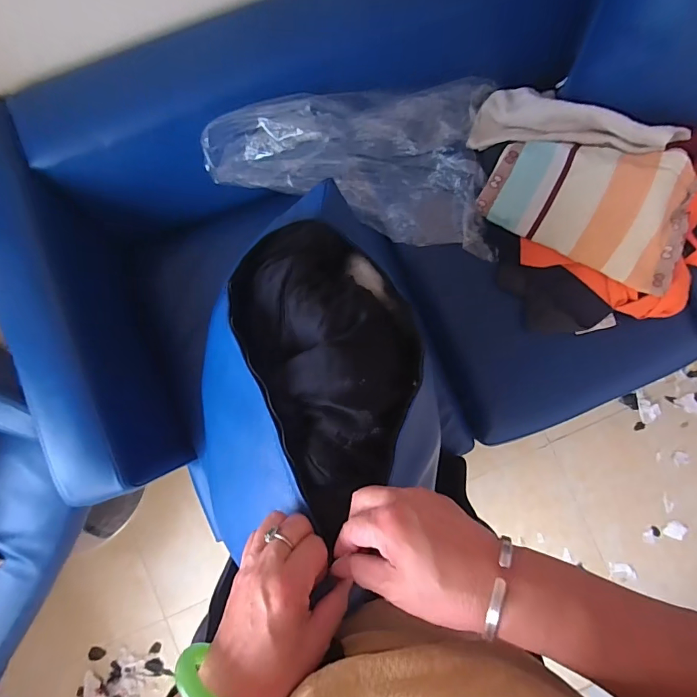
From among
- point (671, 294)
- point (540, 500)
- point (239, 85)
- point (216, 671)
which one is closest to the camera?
point (216, 671)

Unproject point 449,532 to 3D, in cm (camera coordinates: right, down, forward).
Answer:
(6.3, 11.6, 27.0)

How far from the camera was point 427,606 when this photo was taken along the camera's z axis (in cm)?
26.4

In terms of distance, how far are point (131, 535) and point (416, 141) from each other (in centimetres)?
131.3

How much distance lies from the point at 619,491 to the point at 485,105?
3.701 feet

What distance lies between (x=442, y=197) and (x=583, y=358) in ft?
1.396

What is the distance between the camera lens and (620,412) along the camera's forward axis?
127.9cm

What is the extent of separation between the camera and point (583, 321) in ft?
2.698

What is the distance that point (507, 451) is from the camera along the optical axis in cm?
125.7

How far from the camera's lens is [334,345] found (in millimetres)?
387

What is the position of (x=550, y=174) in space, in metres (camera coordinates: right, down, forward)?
(0.359, -0.309, 0.766)

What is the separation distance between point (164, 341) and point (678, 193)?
923 millimetres

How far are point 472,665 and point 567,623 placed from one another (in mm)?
70

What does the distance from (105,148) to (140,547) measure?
3.668 feet

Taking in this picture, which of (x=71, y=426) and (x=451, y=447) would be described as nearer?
(x=71, y=426)

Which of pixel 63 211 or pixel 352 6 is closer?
pixel 63 211

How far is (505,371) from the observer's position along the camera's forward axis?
2.838 feet

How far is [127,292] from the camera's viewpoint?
727 millimetres

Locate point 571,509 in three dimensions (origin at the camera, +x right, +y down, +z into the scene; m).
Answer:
(0.648, 0.470, 1.252)

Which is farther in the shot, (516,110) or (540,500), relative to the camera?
(540,500)

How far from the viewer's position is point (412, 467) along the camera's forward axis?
0.396m

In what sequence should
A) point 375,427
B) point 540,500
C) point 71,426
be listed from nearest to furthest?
1. point 375,427
2. point 71,426
3. point 540,500

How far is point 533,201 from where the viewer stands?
0.780m
